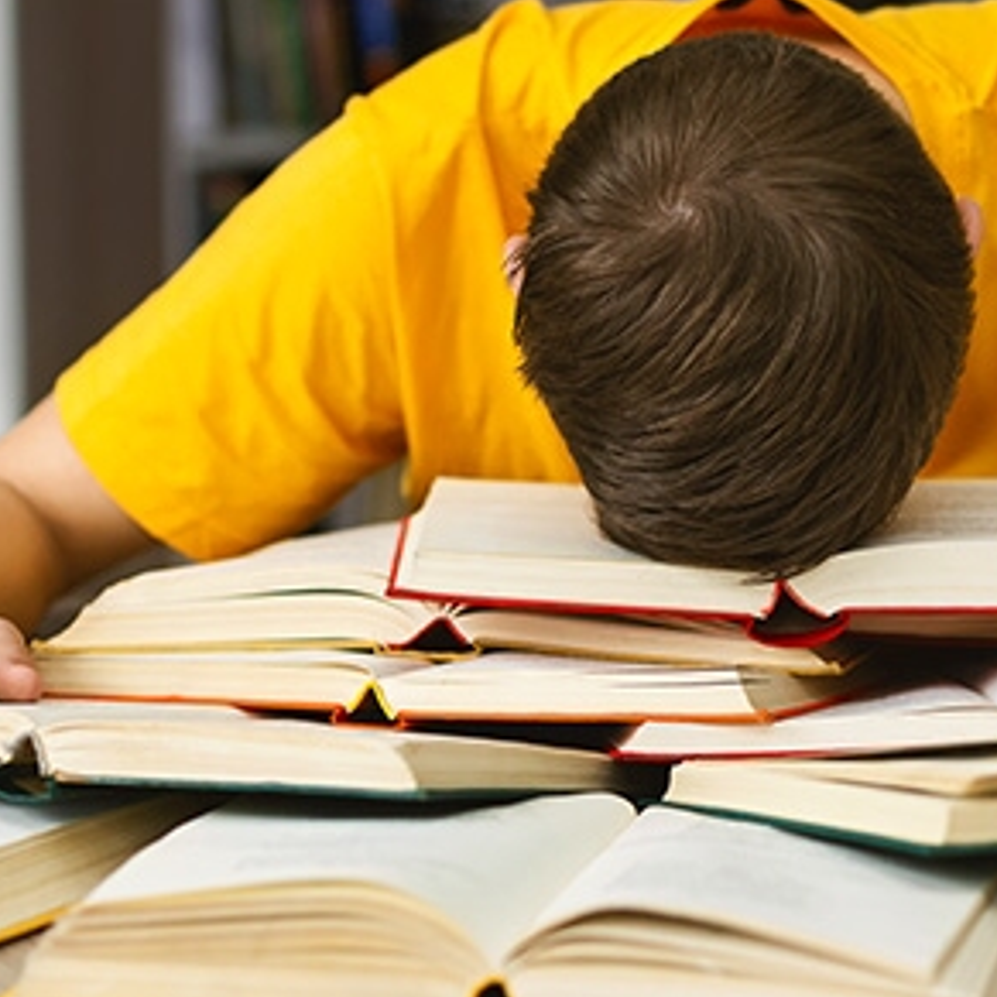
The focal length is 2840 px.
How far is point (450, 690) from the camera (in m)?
0.976
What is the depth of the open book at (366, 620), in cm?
104.0
